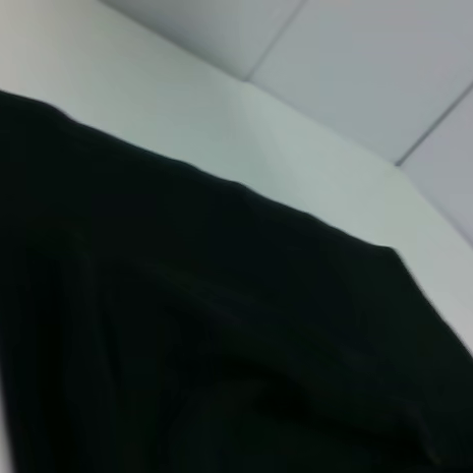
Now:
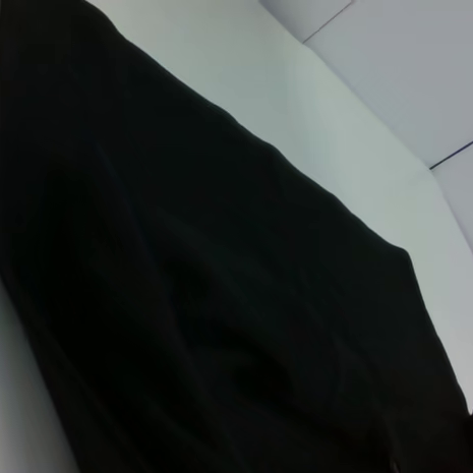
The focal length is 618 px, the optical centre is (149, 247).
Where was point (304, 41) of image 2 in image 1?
[246, 79]
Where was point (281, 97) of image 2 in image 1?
[236, 136]
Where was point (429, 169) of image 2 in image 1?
[396, 166]
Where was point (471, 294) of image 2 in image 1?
[467, 272]
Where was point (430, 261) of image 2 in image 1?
[419, 251]
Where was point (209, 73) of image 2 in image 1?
[163, 133]
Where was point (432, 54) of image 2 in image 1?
[366, 61]
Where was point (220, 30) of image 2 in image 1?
[164, 91]
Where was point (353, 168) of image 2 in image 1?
[321, 183]
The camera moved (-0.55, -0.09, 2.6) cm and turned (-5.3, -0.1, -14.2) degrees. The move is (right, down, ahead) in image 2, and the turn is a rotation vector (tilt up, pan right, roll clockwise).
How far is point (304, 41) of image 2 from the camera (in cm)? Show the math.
Match in image 1: (246, 79)
Lens distortion: small
With the camera's turn undone = (246, 79) rotated by (5.3, 0.1, 14.2) degrees = (296, 47)
Parallax in x = 296 - 304 = -8 px, too small to triangulate
Estimated depth: about 90.7 cm
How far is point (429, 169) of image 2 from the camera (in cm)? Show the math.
Match in image 1: (396, 166)
Lens distortion: small
With the camera's turn undone = (396, 166) rotated by (5.3, 0.1, 14.2) degrees = (420, 172)
Parallax in x = 420 - 429 = -9 px, too small to triangulate
Estimated depth: about 111.8 cm
